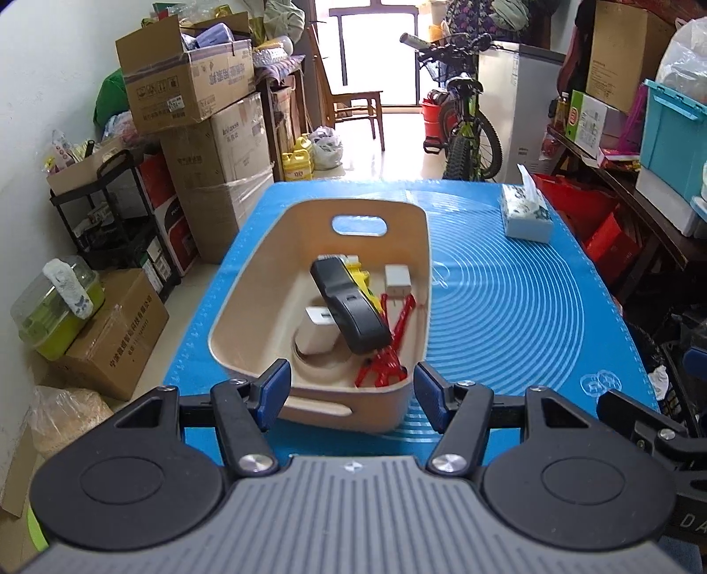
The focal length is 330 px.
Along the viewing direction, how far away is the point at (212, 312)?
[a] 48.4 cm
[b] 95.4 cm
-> a
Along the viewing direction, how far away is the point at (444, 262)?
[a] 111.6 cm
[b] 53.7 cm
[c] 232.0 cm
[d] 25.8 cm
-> b
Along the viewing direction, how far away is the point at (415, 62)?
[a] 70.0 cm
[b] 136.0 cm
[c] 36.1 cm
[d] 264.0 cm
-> d
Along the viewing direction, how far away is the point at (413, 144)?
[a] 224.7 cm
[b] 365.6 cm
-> a
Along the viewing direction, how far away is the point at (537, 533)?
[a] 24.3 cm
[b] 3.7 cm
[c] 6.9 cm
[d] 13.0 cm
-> b
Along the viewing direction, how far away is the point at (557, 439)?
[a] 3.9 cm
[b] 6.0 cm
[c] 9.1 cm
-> b
